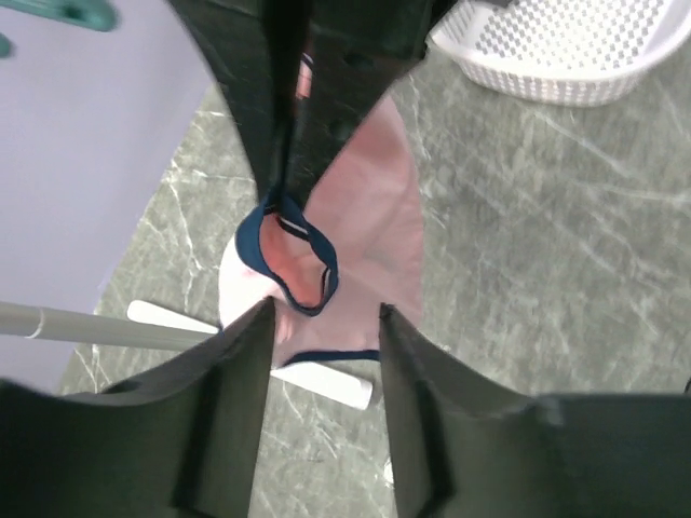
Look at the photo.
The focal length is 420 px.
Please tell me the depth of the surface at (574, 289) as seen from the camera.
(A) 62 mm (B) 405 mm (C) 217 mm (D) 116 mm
B
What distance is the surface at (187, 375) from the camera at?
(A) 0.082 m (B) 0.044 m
A
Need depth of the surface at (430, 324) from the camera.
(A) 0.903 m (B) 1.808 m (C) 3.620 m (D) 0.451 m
D
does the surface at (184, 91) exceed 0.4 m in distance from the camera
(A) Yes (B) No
A
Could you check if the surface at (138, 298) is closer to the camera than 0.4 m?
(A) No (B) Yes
A
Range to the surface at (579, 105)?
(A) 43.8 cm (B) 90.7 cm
A
